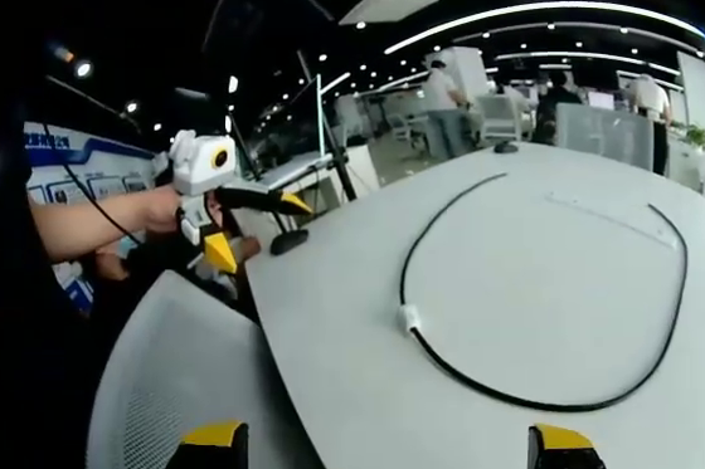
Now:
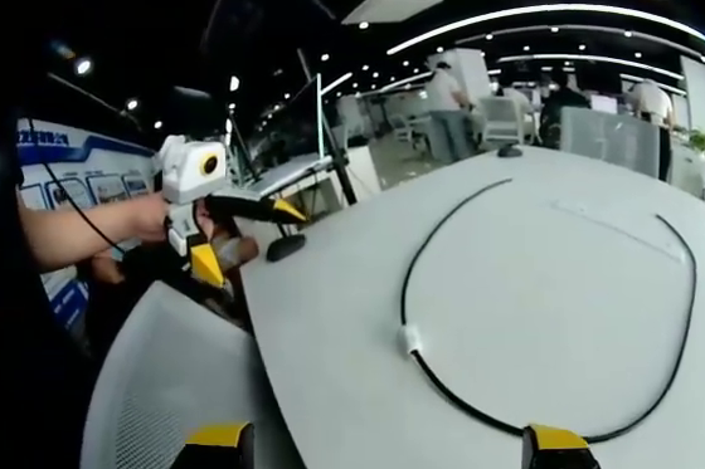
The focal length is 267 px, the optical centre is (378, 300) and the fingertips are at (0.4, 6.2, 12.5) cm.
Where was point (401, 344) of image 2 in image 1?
[400, 323]
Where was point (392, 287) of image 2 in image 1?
[391, 275]
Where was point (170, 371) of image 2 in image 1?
[178, 361]
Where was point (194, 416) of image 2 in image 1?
[202, 407]
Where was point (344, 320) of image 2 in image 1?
[347, 306]
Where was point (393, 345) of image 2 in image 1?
[393, 325]
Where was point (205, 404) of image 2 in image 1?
[213, 394]
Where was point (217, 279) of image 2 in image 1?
[230, 266]
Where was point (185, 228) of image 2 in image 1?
[198, 218]
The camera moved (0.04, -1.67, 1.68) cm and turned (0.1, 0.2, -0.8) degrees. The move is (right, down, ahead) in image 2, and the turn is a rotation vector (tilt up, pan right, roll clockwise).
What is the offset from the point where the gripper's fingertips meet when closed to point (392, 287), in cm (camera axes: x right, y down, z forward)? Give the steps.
Same point in image 1: (391, 275)
Lens distortion: small
Corrected for the turn = (391, 275) rotated by (-0.1, -0.2, 0.8) degrees = (390, 276)
Shift in y = 276 - 287 = -11 px
Pixels from centre = 276 - 300 = -24 px
Depth = (focal length · move down - pixels from centre · move ahead) / shift = (267 · (-1.67) - (-24) · 1.68) / (-11) = (-445.89 - (-40.32)) / (-11) = -405.57 / (-11) = 36.9 cm
Right of the camera = (x - centre x) · depth / focal length = (392 - 378) · 36.9 / 267 = 1.9 cm
Down from the camera = (y - centre y) · depth / focal length = (287 - 300) · 36.9 / 267 = -1.8 cm
Offset = (right, down, depth) - fingertips = (1.9, -1.8, 36.9) - (0.4, 6.2, 12.5) = (1.5, -8.0, 24.4) cm
Between the fingers? no
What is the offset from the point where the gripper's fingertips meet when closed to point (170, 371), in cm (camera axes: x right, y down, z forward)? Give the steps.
Same point in image 1: (178, 361)
Lens distortion: too large to triangulate
Depth ≈ 22.9 cm
Right of the camera ≈ -23.8 cm
Down from the camera ≈ 8.2 cm
Offset = (right, down, depth) - fingertips = (-23.8, 8.2, 22.9) - (0.4, 6.2, 12.5) = (-24.2, 2.0, 10.4) cm
Between the fingers? no
